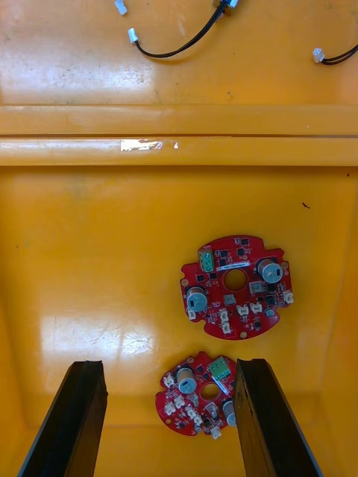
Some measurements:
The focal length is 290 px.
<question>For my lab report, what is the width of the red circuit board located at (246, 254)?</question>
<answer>I'd say 9.2 centimeters.</answer>
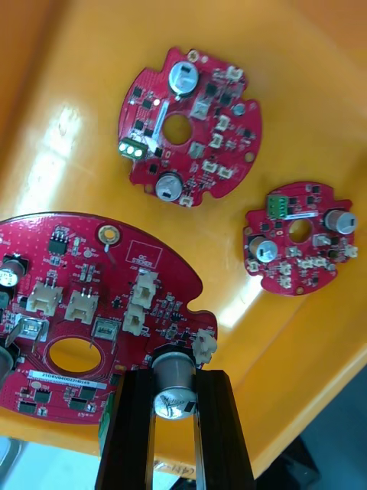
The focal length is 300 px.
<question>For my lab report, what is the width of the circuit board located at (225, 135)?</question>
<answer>I'd say 9.0 centimeters.</answer>
